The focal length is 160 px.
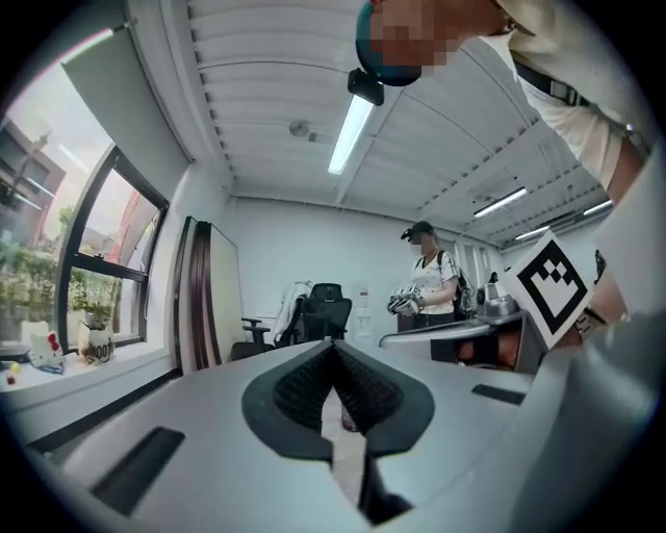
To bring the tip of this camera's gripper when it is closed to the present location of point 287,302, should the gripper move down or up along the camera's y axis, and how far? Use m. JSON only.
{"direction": "down", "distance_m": 0.335}

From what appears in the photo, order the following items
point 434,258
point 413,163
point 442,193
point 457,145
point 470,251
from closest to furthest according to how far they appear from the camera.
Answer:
point 434,258, point 457,145, point 413,163, point 442,193, point 470,251

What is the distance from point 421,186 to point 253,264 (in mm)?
3423

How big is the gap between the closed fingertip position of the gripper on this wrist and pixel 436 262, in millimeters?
1204

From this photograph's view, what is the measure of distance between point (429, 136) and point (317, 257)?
2561mm

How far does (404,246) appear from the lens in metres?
3.27

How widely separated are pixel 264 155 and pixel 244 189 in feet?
3.02

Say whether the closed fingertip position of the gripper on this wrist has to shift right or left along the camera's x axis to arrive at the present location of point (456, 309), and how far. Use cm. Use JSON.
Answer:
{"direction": "right", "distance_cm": 91.6}

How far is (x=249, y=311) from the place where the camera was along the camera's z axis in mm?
2313

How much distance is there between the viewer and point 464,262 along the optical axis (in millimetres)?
3561

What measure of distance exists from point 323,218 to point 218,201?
1.91 metres

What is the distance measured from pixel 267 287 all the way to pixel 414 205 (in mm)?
3505

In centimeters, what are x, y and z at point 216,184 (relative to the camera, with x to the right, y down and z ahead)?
(-190.3, -133.9, 205.9)

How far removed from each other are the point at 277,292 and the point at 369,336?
1.74m

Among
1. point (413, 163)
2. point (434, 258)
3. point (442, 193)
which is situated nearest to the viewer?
point (434, 258)

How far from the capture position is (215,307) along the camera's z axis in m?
1.49

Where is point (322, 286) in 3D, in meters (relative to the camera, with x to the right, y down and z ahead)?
(-0.115, 0.213, 1.612)

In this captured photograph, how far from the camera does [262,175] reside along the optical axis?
7.953ft

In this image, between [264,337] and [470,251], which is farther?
[470,251]

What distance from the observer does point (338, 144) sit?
162.6 cm

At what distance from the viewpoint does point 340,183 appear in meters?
2.63

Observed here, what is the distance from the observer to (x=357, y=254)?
2.96 m

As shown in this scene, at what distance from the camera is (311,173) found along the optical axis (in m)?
2.45

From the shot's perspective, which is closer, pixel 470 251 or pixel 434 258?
pixel 434 258

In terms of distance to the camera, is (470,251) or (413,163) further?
(470,251)

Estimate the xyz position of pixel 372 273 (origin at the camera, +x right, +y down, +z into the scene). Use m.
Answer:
(0.744, 0.135, 2.949)

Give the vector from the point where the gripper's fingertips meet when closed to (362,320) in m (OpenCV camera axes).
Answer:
(0.492, 0.861, 2.445)
